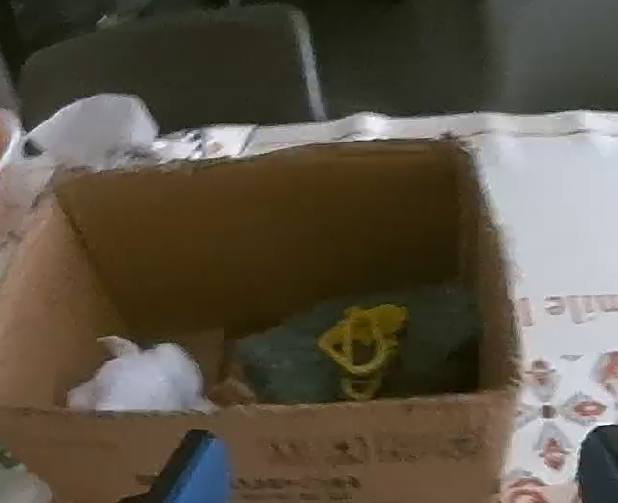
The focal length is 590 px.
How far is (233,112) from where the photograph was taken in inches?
24.20

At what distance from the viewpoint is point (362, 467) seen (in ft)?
0.72

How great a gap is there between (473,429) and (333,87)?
192.1 centimetres

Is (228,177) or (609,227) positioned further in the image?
(609,227)

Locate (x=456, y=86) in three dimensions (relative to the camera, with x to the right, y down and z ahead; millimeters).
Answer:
(429, -498, 1679)

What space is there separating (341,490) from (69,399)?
15.3 cm

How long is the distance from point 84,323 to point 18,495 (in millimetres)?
139

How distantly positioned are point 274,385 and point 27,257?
0.15 metres

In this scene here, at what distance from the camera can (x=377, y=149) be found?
288mm

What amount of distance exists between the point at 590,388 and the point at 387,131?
32.7cm

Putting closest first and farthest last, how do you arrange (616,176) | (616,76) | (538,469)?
(538,469) → (616,176) → (616,76)

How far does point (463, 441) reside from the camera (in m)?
0.20

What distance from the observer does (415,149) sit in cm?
28.6

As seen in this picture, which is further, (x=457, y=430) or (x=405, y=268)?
(x=405, y=268)

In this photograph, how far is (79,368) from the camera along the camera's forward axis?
0.33 meters

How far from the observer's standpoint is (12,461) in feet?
1.21

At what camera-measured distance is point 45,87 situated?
64.0cm

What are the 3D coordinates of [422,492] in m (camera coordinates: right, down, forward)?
(0.048, 0.106, 0.239)

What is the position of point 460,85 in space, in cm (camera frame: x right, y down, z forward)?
(44.3, -50.1, 167.5)

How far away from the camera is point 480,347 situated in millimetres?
264

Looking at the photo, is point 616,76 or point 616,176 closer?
point 616,176

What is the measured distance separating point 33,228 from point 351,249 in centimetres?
17.9

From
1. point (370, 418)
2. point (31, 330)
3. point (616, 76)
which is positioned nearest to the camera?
point (370, 418)
